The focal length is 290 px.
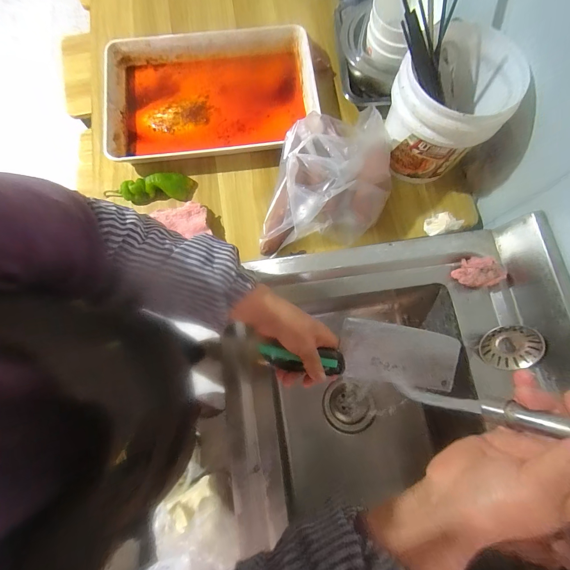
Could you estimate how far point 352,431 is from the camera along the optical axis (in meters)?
0.552

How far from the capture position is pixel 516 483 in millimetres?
189

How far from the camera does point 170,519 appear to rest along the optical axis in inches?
28.60

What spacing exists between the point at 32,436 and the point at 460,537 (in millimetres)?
281

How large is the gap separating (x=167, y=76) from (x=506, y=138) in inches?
22.96

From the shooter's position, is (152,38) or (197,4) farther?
(197,4)

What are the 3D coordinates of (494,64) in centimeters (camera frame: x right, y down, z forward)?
(28.6, -30.0, 39.9)

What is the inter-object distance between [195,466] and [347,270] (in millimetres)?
771

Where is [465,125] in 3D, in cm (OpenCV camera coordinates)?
(22.7, -20.1, 36.9)

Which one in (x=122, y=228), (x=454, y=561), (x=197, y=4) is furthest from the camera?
(x=197, y=4)

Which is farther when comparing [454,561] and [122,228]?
[122,228]

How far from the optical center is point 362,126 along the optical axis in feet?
1.271

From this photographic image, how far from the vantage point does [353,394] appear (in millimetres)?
595

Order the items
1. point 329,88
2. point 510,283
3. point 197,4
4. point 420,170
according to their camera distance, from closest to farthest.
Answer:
point 510,283 < point 420,170 < point 329,88 < point 197,4

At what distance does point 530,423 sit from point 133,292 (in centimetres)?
35.1

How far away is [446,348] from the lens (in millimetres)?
389

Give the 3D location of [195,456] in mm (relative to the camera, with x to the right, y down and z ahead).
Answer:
(-265, 506, 864)

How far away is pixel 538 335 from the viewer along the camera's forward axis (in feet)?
1.246

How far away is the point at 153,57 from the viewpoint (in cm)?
53.1

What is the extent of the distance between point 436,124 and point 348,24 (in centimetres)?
26.2

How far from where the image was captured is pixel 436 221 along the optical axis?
1.570ft

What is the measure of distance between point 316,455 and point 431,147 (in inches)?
22.06

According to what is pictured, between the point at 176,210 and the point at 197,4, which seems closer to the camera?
the point at 176,210
